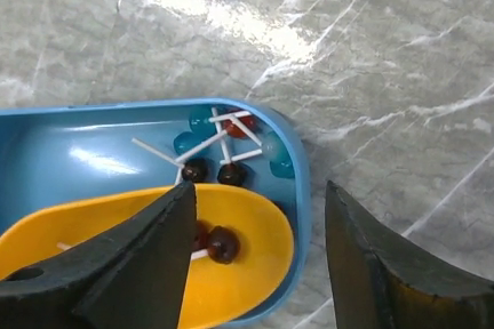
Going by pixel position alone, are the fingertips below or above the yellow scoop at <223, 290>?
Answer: above
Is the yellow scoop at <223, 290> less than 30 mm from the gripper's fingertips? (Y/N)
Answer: N
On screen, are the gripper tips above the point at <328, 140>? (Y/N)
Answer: N
